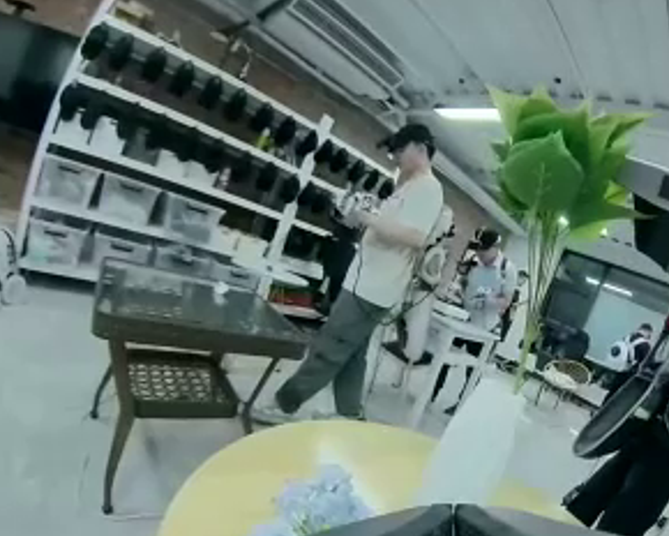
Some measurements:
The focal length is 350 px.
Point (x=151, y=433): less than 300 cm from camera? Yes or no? Yes.
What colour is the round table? The round table is yellow.
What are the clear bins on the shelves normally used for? Storing things
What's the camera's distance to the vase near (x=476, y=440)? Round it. 27 cm.
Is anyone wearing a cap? Yes, someone is.
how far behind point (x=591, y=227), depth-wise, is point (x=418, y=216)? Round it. 131 cm.
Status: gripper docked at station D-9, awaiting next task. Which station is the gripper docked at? The gripper is docked at station D-9.
